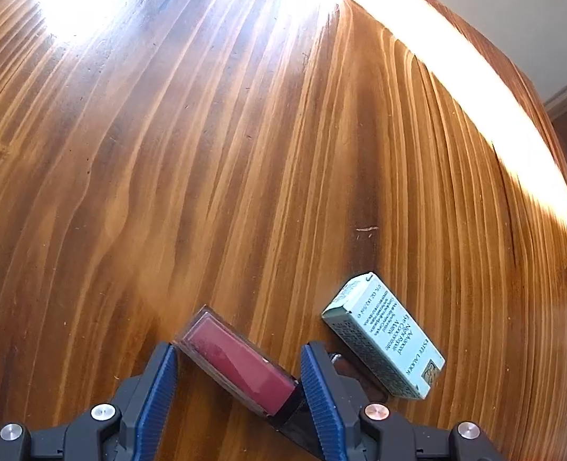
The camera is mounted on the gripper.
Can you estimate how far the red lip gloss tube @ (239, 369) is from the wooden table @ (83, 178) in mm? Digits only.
111
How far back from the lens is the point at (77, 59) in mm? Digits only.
149
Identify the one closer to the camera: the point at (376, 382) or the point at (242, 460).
point at (242, 460)
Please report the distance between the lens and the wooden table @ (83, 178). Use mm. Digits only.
129
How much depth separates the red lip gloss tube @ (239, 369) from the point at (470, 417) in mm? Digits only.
53
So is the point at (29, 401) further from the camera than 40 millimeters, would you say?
yep
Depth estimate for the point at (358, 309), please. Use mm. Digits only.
128
